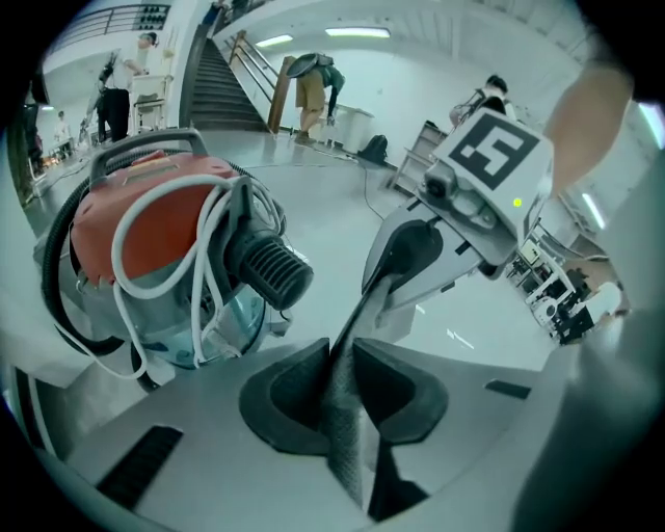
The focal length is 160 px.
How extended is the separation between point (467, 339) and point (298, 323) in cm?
89.0

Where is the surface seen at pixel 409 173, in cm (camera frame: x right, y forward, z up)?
(127.6, 230.8, 156.2)

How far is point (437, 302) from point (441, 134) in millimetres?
2670

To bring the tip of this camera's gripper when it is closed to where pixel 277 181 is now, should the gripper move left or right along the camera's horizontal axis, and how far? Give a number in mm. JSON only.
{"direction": "left", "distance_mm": 279}

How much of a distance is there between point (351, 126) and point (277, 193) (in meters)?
2.455

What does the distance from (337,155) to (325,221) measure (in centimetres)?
97.9

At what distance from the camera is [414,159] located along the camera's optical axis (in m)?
2.120

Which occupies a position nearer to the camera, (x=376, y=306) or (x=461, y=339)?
(x=376, y=306)

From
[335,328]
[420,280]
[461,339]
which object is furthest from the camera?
[461,339]

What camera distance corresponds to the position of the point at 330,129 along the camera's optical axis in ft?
7.573

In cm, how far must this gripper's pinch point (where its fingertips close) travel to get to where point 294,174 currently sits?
83.3

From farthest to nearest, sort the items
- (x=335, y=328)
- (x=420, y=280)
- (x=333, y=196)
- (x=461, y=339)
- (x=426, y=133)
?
1. (x=426, y=133)
2. (x=333, y=196)
3. (x=461, y=339)
4. (x=335, y=328)
5. (x=420, y=280)

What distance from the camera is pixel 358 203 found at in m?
1.402

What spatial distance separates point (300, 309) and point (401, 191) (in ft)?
9.281

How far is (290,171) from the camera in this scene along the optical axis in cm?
69.9

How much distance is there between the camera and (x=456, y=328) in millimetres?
694

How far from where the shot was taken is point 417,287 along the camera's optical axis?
12.0 centimetres

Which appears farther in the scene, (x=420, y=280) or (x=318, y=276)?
(x=318, y=276)

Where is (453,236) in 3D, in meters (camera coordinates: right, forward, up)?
(0.097, 0.110, 0.023)

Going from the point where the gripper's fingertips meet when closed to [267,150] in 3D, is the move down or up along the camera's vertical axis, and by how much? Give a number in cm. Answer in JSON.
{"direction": "up", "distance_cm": 81.5}

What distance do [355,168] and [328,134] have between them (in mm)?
1949

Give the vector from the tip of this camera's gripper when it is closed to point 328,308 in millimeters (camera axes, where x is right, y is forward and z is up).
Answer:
(-31, 463, -111)

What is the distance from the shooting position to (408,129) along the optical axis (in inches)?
78.53

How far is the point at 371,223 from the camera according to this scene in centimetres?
118.7

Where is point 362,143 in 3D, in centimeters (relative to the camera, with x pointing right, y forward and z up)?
(50.6, 249.7, 226.5)

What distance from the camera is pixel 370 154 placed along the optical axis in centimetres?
235.3

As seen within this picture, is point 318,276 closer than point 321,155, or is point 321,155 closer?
point 318,276
